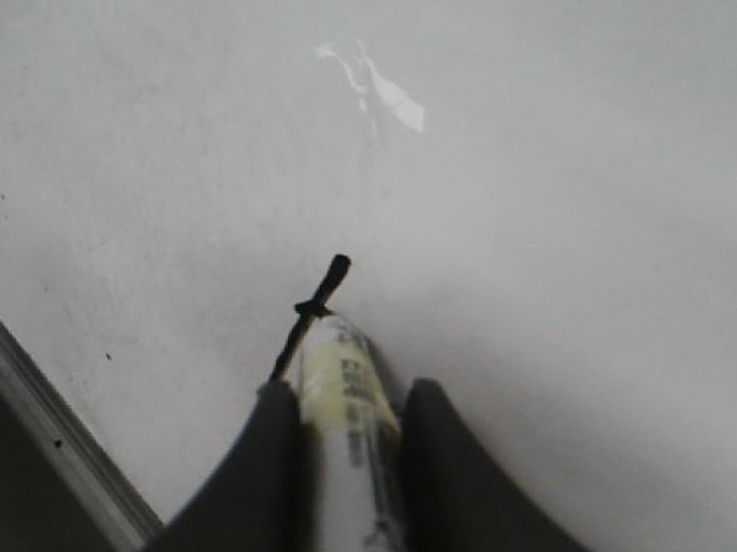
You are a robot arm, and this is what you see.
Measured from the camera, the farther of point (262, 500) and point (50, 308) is point (50, 308).
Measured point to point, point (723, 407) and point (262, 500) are 10.3 cm apart.
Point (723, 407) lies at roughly 14.4 cm from the camera.
